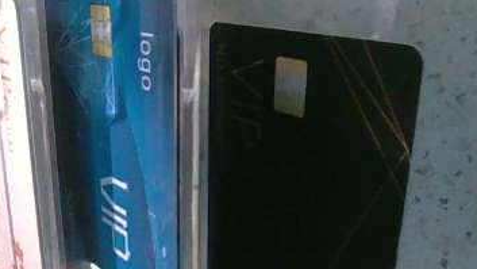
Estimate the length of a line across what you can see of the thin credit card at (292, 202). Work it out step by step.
Actual size ≈ 3.8 cm
Opposite edges: (208, 192), (401, 216)
Size in the image = √((401 − 208)² + (216 − 192)²) = 194 px
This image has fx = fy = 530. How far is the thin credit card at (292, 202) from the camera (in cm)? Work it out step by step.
Distance from the camera = focal length × actual size ÷ size in the image = 530 × 3.8 ÷ 194 = 10.4 cm
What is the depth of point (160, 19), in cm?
10.1
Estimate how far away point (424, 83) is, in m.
0.148
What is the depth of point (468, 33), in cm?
14.2
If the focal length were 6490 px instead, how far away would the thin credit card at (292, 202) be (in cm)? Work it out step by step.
Distance from the camera = focal length × actual size ÷ size in the image = 6490 × 3.8 ÷ 194 = 127.1 cm
